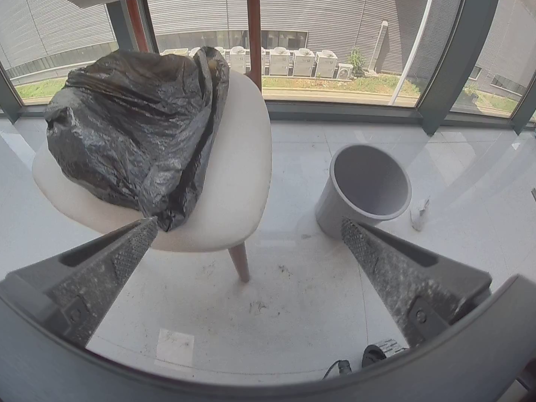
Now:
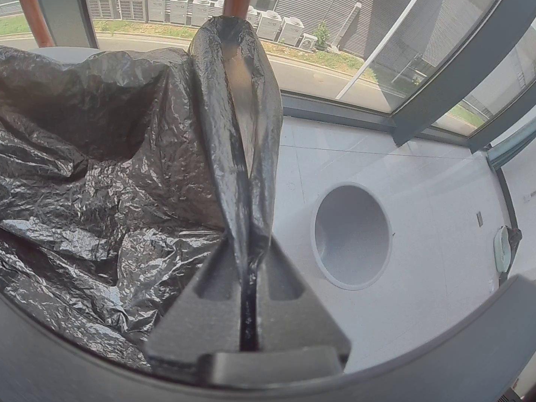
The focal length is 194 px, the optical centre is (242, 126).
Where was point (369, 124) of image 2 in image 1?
[395, 118]
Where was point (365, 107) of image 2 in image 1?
[389, 105]
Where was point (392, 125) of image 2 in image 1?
[419, 116]
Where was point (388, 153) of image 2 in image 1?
[420, 142]
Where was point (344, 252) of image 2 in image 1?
[375, 210]
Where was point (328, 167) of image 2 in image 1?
hidden
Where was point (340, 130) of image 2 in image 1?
[367, 128]
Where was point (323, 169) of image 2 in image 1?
hidden
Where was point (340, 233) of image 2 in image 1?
[369, 195]
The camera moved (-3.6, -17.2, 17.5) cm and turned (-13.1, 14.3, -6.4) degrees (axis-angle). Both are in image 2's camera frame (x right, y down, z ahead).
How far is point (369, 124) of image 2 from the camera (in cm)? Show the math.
Same point in image 1: (395, 118)
Lens distortion: too large to triangulate
Estimated depth ≈ 84.8 cm
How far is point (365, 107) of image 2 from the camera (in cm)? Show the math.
Same point in image 1: (389, 105)
Lens distortion: too large to triangulate
Estimated depth ≈ 88.0 cm
